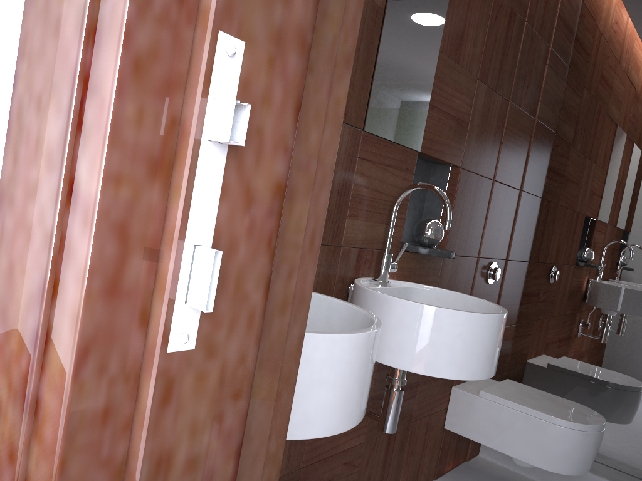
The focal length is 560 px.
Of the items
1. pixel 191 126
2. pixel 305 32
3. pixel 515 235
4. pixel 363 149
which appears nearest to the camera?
pixel 191 126

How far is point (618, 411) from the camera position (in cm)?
246

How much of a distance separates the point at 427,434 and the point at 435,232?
0.88 m

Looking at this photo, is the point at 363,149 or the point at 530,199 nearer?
the point at 363,149

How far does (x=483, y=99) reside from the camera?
2030 millimetres

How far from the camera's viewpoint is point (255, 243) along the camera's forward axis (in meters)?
0.27

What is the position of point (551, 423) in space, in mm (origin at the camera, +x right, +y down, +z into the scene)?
(847, 674, 2043)

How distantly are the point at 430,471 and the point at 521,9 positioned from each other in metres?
1.87

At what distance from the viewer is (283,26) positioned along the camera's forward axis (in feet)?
0.84

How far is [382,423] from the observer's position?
1553 mm

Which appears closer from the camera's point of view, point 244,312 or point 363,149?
point 244,312

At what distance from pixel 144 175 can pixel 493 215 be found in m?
2.21

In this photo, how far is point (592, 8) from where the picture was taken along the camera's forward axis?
2.62 metres

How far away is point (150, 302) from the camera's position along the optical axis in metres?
0.24

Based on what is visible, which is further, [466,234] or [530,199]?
[530,199]

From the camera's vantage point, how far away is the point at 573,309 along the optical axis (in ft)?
8.52

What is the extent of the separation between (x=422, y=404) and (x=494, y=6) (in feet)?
4.84

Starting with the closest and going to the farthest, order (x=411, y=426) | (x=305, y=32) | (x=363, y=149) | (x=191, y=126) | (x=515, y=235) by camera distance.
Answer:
(x=191, y=126) → (x=305, y=32) → (x=363, y=149) → (x=411, y=426) → (x=515, y=235)

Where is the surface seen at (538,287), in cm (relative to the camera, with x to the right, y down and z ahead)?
(106, 23, 270)

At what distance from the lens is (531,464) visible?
6.81 ft

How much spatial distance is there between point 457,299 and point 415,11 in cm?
84

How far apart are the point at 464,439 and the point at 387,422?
1132mm

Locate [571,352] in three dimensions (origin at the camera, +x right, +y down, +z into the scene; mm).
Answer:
(1169, 522, 2594)
